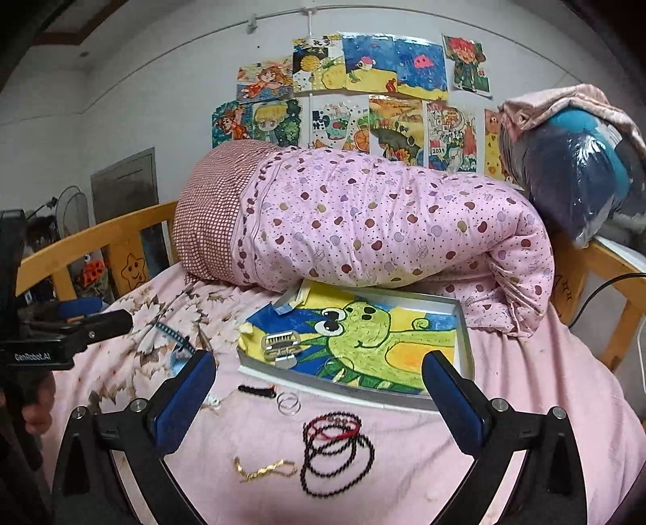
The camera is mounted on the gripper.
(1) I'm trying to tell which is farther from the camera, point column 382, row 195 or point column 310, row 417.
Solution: Point column 382, row 195.
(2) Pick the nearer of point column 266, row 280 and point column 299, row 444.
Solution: Point column 299, row 444.
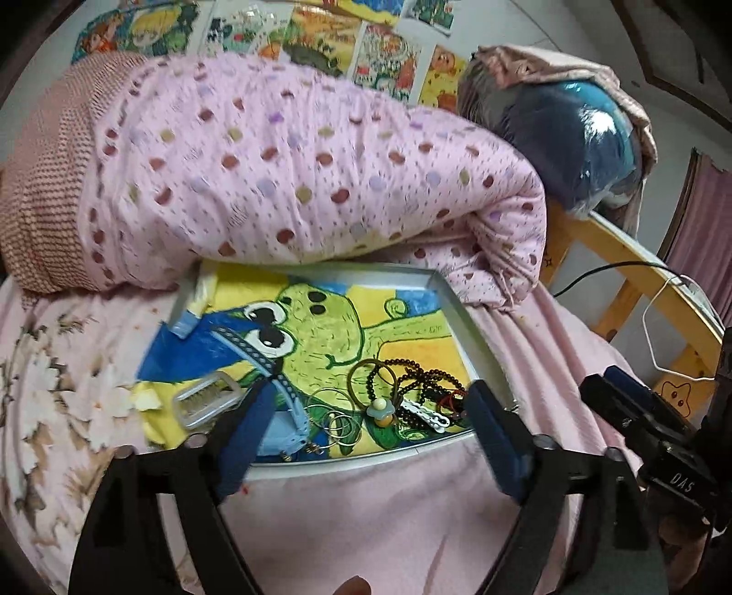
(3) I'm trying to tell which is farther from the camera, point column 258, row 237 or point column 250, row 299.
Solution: Point column 250, row 299.
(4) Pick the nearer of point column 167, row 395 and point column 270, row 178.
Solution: Point column 167, row 395.
